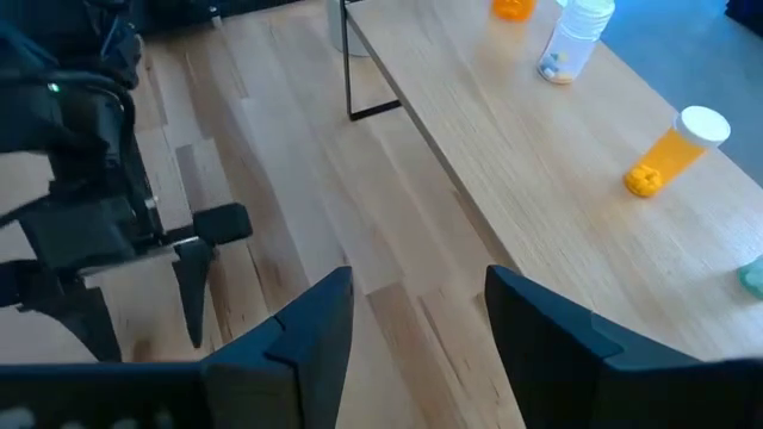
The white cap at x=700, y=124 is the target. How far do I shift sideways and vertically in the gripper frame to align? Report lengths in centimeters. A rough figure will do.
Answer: 16 centimeters to the right, 3 centimeters up
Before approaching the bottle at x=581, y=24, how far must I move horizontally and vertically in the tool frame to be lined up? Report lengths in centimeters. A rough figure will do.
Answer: 13 centimeters to the right, 9 centimeters up
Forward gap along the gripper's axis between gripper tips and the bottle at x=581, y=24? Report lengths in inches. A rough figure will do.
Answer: 8 inches
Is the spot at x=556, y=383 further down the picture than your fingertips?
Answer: yes
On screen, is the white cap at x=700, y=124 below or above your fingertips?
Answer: above
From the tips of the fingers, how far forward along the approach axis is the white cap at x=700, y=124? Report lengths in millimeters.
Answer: 122 millimeters
